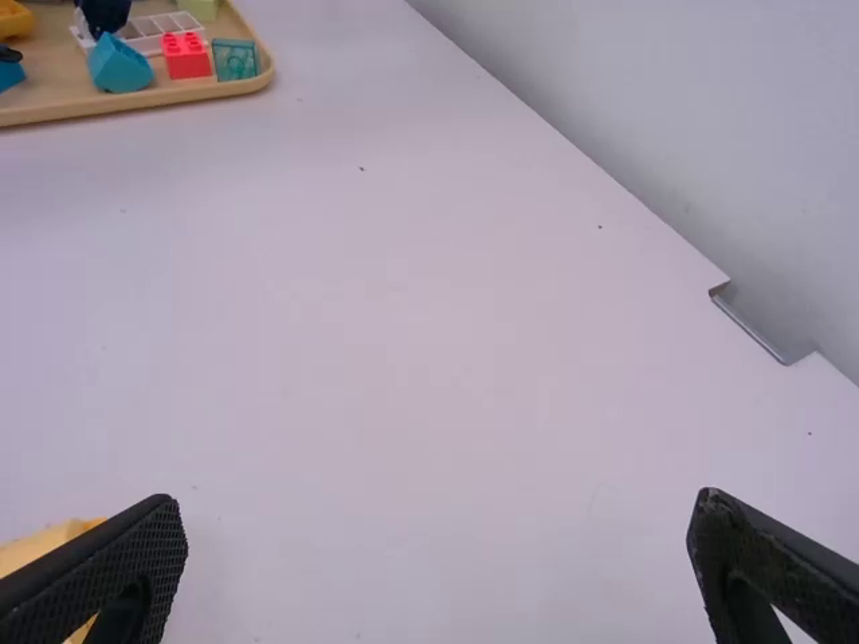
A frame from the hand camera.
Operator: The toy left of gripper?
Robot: yes
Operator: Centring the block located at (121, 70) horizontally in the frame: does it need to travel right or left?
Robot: right
